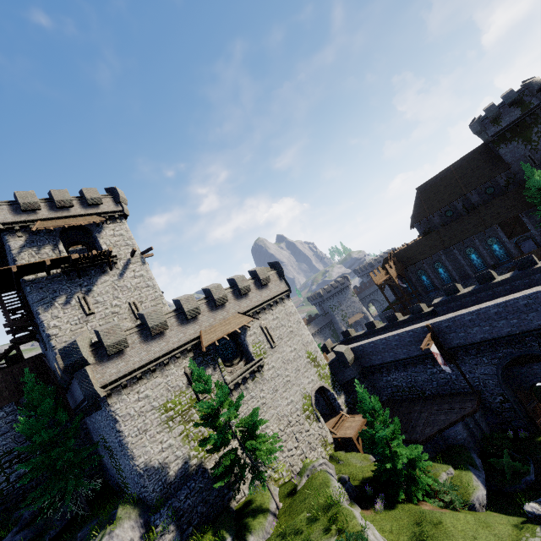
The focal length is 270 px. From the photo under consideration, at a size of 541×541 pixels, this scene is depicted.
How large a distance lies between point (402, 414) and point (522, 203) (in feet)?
109

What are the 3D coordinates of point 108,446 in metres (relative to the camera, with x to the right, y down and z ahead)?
(-12.03, 13.10, 20.11)

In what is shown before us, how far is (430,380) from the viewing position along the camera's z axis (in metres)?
26.7

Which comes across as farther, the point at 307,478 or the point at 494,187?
the point at 494,187

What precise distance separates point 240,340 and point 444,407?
19395mm

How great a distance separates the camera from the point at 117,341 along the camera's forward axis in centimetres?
1830

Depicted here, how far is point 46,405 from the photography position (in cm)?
2070

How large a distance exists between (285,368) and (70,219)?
24.9 m

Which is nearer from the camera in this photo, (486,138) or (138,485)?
(138,485)

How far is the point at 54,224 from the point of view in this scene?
24.3 m

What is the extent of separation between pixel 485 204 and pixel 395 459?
39.9 meters

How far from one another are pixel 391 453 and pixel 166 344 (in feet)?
58.4

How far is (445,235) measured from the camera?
145ft

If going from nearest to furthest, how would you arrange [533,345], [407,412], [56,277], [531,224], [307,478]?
1. [307,478]
2. [533,345]
3. [56,277]
4. [407,412]
5. [531,224]

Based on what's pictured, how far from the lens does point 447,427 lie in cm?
2219

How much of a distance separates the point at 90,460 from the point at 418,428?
27.1 m

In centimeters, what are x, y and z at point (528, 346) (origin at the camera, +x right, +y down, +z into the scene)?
(1997, 585, 2092)

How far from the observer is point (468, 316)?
22.6 meters

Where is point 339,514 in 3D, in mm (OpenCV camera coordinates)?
(3717, 13157, 14594)

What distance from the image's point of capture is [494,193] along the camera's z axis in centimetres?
4081

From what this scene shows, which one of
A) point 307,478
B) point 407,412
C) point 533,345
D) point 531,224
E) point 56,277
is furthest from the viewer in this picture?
point 531,224

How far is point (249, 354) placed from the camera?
81.1 ft

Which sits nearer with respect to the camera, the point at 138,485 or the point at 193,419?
the point at 138,485
